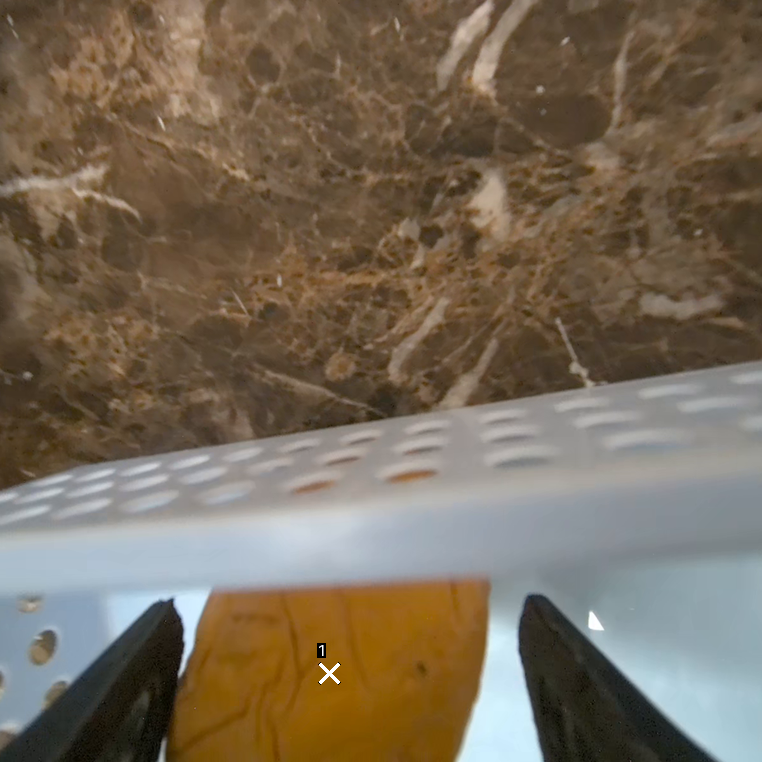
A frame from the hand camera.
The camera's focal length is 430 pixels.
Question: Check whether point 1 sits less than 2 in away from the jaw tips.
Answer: yep

